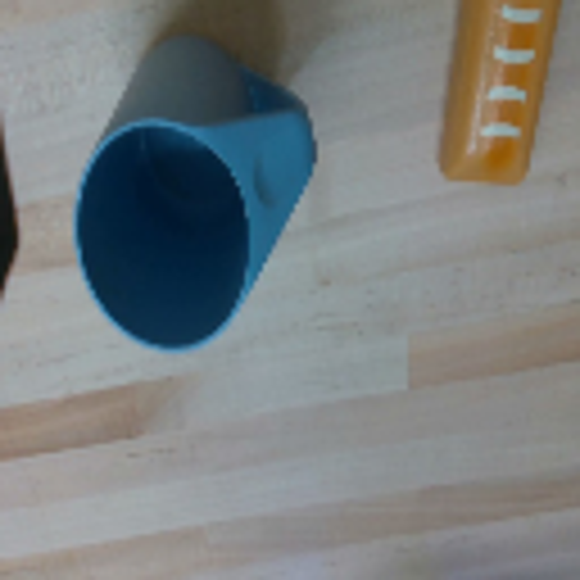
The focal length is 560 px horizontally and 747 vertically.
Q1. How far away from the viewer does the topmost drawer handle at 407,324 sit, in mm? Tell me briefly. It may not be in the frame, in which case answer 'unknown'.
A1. unknown

